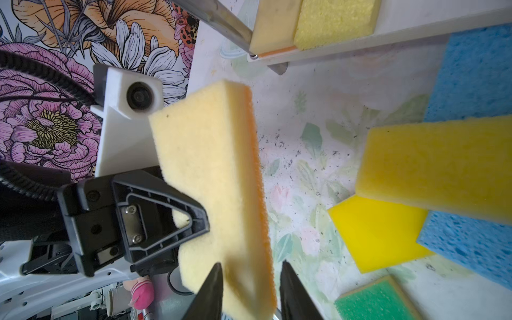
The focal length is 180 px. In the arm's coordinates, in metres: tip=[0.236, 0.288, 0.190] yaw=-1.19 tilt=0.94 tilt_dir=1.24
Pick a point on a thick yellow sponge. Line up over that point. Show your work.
Thick yellow sponge: pixel (434, 166)
Going straight down, the gripper lands at: (252, 269)
Error right in the picture ≈ 0.069 m
Error up in the picture ≈ 0.057 m
Picture right, in the arm's axes = (cos(yaw), sin(yaw)) = (cos(-1.19), sin(-1.19)) = (0.372, -0.928)
Picture up, in the arm's axes = (-sin(yaw), cos(yaw)) = (0.928, 0.372)
Move = error right × picture right + error up × picture up = 0.069 × (0.372, -0.928) + 0.057 × (0.928, 0.372) = (0.079, -0.043) m
New position = tip + move = (0.236, 0.288) + (0.079, -0.043) = (0.315, 0.245) m
Distance to move = √(0.079² + (-0.043)²) = 0.090 m
Lined up before moving (within 0.02 m)? 0.090 ≥ 0.02, so no
